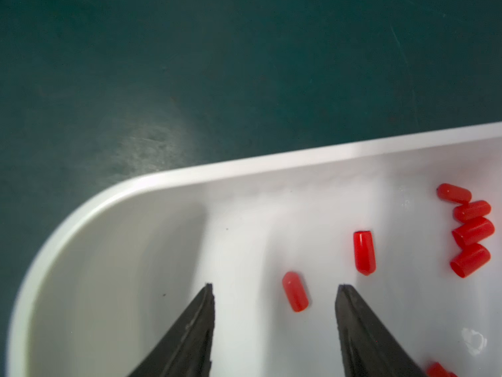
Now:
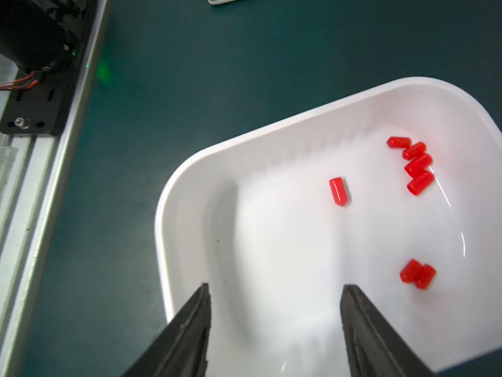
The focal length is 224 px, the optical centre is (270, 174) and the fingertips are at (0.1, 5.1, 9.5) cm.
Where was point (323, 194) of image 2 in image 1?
[339, 247]
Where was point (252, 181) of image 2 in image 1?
[233, 208]
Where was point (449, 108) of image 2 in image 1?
out of view
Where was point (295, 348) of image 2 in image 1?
out of view
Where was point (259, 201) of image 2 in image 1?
[239, 240]
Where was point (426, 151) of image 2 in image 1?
[488, 216]
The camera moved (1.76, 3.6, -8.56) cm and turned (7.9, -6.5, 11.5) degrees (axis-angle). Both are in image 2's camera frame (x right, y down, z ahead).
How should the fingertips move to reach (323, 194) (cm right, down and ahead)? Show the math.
Match in image 1: (339, 247)
Lens distortion: small
Without the rotation = (339, 247) rotated by (-7.9, 6.5, -11.5) degrees = (391, 267)
Parallax in y = 267 − 194 = 73 px
Pixels from centre = 267 − 174 = 93 px
Depth = (focal length × move down − pixels from centre × move ahead) ÷ parallax = (224 × 3.6 − 93 × (-8.56)) ÷ 73 = (806.4 − (-796.08)) ÷ 73 = 1602.48 ÷ 73 = 22.0 cm
Right of the camera ≈ 5.2 cm
Down from the camera ≈ 1.8 cm
From the fingertips = (right, down, depth) − fingertips = (5.2, 1.8, 22.0) − (0.1, 5.1, 9.5) = (5.1, -3.3, 12.5) cm
Would closing now pinch that exact spot? no
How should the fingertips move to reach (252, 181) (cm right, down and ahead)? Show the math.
Match in image 1: (233, 208)
Lens distortion: small
Without the rotation = (233, 208) rotated by (-7.9, 6.5, -11.5) degrees = (269, 244)
Parallax in y = 244 − 181 = 63 px
Pixels from centre = 244 − 174 = 70 px
Depth = (focal length × move down − pixels from centre × move ahead) ÷ parallax = (224 × 3.6 − 70 × (-8.56)) ÷ 63 = (806.4 − (-599.2)) ÷ 63 = 1405.6 ÷ 63 = 22.3 cm
Right of the camera = (x − centre x) × depth ÷ focal length = (252 − 270) × 22.3 ÷ 224 = -1.8 cm
Down from the camera = (y − centre y) × depth ÷ focal length = (181 − 174) × 22.3 ÷ 224 = 0.7 cm
From the fingertips = (right, down, depth) − fingertips = (-1.8, 0.7, 22.3) − (0.1, 5.1, 9.5) = (-1.9, -4.4, 12.8) cm
Would closing now pinch that exact spot? no
